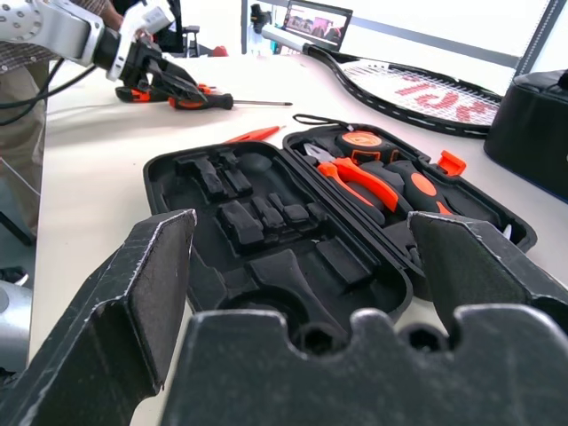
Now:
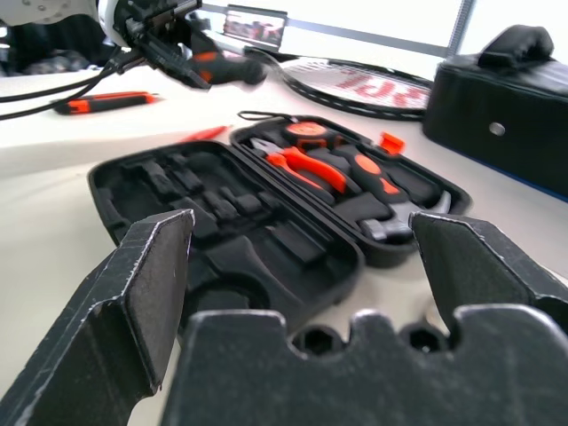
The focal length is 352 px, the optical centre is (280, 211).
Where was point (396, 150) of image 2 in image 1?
[456, 171]
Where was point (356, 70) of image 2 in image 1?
[419, 77]
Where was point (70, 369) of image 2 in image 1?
on the gripper
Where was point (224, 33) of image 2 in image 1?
[285, 28]
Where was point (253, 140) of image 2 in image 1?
[306, 146]
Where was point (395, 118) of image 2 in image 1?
[456, 133]
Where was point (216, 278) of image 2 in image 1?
[257, 289]
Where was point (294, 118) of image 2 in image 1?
[350, 126]
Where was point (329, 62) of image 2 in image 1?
[391, 66]
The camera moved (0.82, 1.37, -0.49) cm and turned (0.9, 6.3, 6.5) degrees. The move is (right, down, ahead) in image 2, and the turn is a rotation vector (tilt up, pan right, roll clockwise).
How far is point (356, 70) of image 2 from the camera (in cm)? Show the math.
Same point in image 1: (419, 77)
Lens distortion: small
With the camera's turn undone = (419, 77) rotated by (-0.9, -6.3, -6.5) degrees = (360, 76)
Parallax in y = 76 - 70 = 6 px, too small to triangulate
Estimated depth ≈ 76.4 cm
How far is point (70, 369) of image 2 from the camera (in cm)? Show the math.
Same point in image 1: it moves with the camera, so can't triangulate
Estimated depth ≈ 5.3 cm
